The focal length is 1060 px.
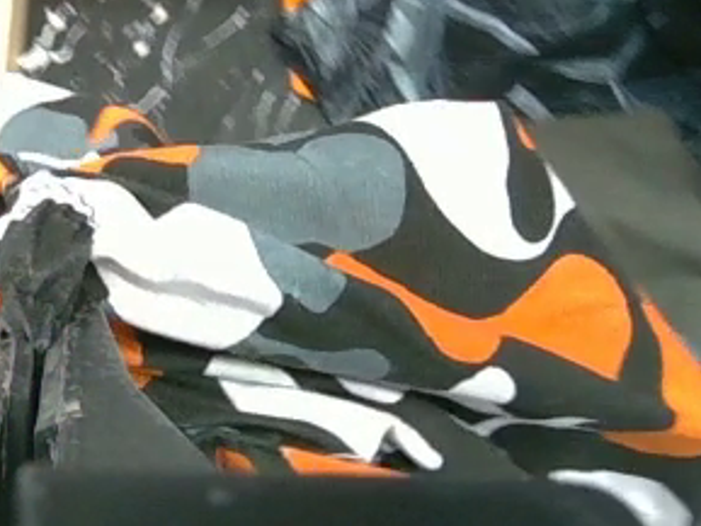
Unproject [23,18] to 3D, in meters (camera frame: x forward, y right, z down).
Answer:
(0.572, -0.185, -0.140)

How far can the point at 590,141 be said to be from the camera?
0.457 meters

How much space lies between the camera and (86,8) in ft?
1.897

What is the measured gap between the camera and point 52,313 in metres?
0.128

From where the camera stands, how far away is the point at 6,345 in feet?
0.375

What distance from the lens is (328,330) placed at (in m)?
0.159

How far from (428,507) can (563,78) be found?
0.498 m

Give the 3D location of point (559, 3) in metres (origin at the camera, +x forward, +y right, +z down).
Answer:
(0.496, 0.090, -0.117)

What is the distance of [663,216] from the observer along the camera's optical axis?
427 millimetres

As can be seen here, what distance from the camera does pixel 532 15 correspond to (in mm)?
504

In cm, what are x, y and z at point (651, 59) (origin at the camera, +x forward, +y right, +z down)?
(50.7, 13.0, -9.2)

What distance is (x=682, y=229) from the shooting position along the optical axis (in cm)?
42.5

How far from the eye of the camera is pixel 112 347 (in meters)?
0.117
